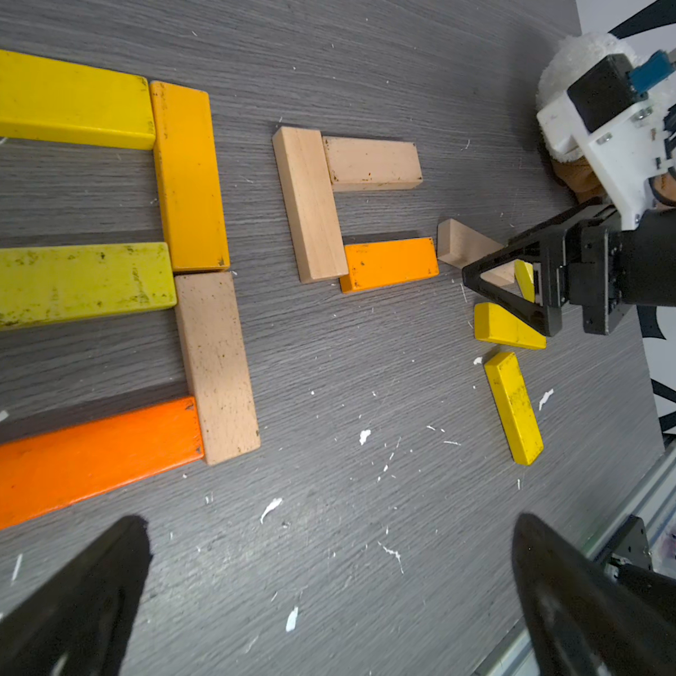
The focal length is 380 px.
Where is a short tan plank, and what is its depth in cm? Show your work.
Position in the image: (207, 311)
Edge pixels: (199, 274), (232, 457)
Size in the image = √((232 - 199)² + (457 - 274)²) = 186 px
Real size ≈ 8.9 cm
Depth = focal length · real size / size in the image = 380 · 8.9 / 186 = 18.2 cm
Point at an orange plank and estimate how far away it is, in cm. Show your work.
Position in the image: (19, 480)
Edge pixels: (66, 429), (84, 499)
Size in the image = √((84 - 66)² + (499 - 429)²) = 72 px
Real size ≈ 2.8 cm
Depth = focal length · real size / size in the image = 380 · 2.8 / 72 = 14.8 cm
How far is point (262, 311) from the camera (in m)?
0.225
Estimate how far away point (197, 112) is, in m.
0.200
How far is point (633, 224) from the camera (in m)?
0.233
